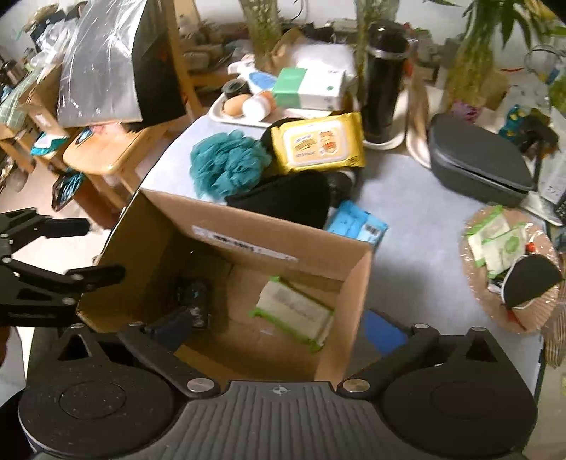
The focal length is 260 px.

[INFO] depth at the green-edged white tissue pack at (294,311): 0.332 metres
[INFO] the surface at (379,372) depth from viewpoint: 0.060 metres
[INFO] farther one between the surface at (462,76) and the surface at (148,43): the surface at (148,43)
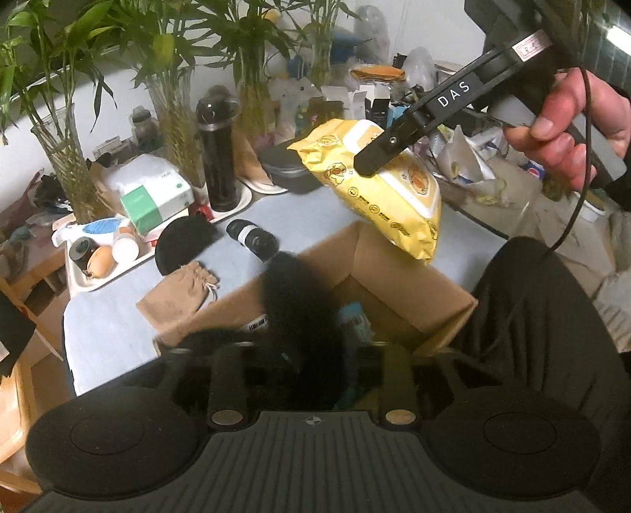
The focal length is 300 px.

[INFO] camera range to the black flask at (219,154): 0.504 metres
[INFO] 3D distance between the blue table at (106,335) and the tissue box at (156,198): 0.265 metres
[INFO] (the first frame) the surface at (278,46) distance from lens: 0.486 metres
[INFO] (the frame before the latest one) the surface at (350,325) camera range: 0.196 metres
